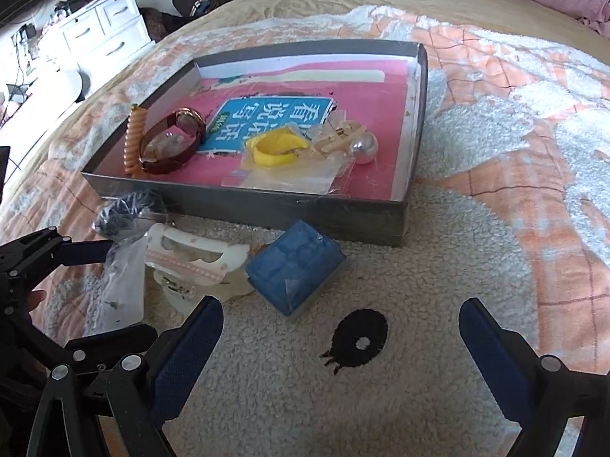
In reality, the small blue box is 4 centimeters wide.
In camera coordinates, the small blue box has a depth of 14 centimeters.
